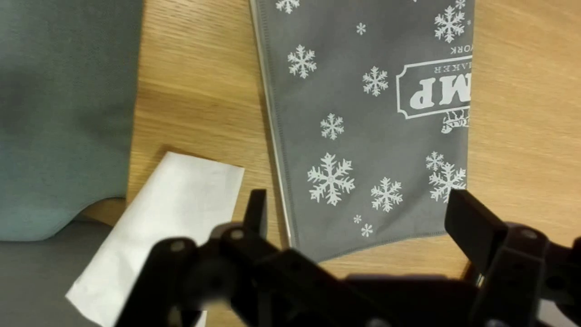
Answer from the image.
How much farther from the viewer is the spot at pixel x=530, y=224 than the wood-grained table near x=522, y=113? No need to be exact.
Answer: approx. 5 centimeters
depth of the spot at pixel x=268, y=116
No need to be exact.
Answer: approx. 25 centimeters
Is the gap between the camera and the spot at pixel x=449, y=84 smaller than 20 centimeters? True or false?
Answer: false
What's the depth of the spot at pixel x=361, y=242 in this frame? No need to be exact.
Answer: approx. 30 centimeters
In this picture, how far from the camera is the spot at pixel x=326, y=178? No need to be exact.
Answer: approx. 28 centimeters
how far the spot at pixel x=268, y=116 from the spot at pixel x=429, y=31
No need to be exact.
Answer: approx. 14 centimeters
